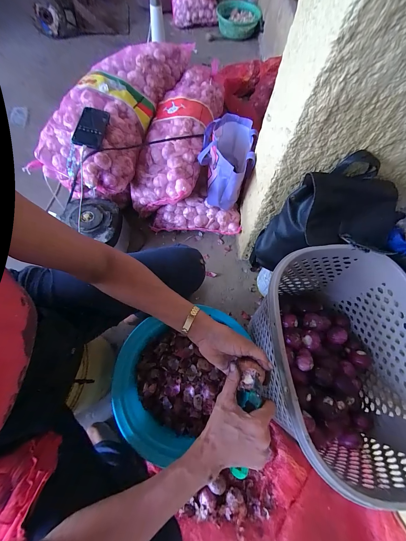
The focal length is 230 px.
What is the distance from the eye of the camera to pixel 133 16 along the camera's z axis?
182.7cm

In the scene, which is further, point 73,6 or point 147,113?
point 73,6

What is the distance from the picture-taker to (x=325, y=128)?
0.436m

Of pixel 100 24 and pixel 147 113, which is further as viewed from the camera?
pixel 100 24

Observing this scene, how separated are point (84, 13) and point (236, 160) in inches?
71.75

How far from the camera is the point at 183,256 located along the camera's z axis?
18.39 inches

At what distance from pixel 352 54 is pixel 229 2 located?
2055mm

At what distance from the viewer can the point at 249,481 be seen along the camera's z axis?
0.655 m

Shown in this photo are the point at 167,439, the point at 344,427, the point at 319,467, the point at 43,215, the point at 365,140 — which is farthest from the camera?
the point at 167,439

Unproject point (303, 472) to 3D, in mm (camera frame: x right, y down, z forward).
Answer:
(280, 565, 635)

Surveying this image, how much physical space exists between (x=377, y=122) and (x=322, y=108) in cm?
12.0

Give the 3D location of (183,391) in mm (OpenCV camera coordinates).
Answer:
(-57, 349, 655)

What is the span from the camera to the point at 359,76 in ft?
1.180

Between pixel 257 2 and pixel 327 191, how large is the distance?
2066 millimetres

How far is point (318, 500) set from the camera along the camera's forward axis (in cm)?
63.3

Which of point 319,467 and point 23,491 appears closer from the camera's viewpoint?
point 23,491

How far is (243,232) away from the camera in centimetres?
89.0

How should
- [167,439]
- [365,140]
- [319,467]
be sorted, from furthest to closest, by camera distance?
[167,439] > [365,140] > [319,467]

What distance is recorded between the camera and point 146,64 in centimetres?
85.5

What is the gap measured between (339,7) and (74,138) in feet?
2.215

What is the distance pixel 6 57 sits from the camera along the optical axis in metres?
1.363

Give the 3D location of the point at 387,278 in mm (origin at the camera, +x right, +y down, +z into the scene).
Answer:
(426, 19, 524)

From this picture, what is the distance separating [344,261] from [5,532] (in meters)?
0.742
